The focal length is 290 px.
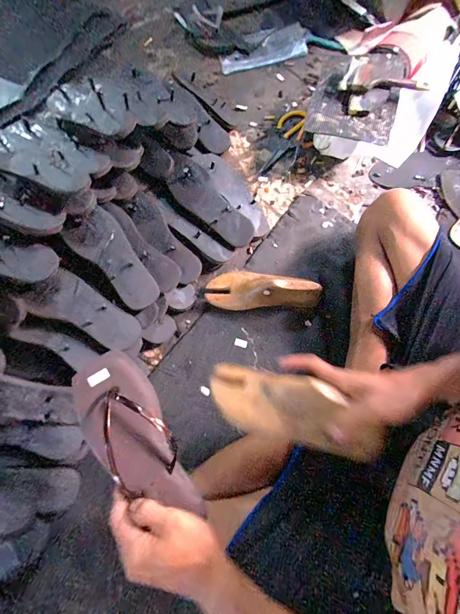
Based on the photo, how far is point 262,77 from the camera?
77.2 centimetres

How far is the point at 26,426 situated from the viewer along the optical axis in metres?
0.540

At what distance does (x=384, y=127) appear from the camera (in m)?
0.566

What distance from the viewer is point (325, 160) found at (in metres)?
0.671

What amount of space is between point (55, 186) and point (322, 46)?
0.815 m

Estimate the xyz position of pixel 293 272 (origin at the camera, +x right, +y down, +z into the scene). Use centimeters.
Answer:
(13.7, -7.5, 60.2)

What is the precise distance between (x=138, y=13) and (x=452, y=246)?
1.003m

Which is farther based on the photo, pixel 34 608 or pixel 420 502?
pixel 34 608

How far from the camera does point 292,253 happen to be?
0.615m

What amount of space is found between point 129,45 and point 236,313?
2.826 ft

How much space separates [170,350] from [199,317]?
8.9cm

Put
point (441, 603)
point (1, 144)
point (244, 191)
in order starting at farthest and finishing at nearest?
point (244, 191), point (1, 144), point (441, 603)

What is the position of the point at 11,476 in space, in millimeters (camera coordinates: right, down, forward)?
(-354, 275, 530)

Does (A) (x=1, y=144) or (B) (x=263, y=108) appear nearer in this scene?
(A) (x=1, y=144)

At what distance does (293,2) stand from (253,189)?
78.1cm

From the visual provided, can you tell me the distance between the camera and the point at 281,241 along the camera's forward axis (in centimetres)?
63.0

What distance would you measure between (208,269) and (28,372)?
14.29 inches

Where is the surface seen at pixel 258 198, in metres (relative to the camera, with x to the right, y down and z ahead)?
(0.070, -0.259, 0.675)

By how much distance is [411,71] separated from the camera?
60.2cm

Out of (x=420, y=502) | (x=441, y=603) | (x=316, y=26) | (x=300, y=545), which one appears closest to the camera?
(x=441, y=603)

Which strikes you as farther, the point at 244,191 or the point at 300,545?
the point at 244,191

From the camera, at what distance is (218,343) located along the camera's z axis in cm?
60.6

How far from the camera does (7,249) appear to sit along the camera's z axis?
474 mm
